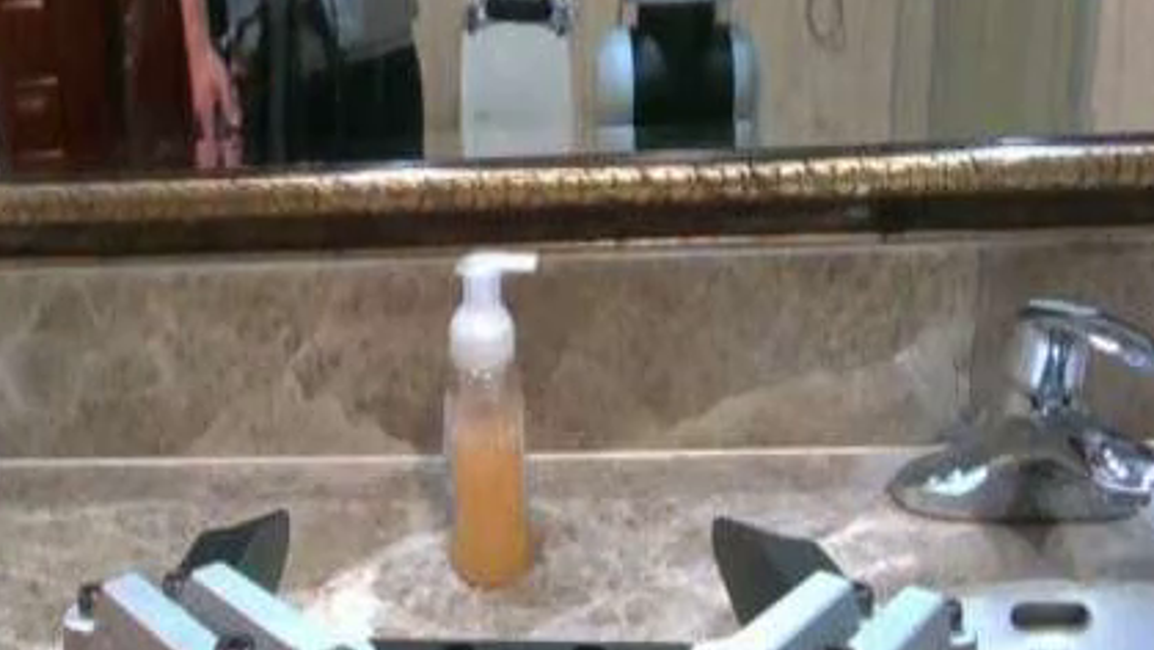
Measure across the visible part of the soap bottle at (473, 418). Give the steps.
Real size ~ 4.1 cm
Opposite edges: (447, 418), (521, 420)
Size in pixels = sqrt((521 - 447)**2 + (420 - 418)**2) = 74 px
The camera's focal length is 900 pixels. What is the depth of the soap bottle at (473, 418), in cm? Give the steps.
Depth = focal length * real size / size in pixels = 900 * 4.1 / 74 = 49.9 cm
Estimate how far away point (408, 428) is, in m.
0.60
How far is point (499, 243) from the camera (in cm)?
57.8
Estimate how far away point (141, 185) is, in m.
0.58
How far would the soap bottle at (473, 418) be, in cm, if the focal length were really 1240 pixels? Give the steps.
Depth = focal length * real size / size in pixels = 1240 * 4.1 / 74 = 68.7 cm
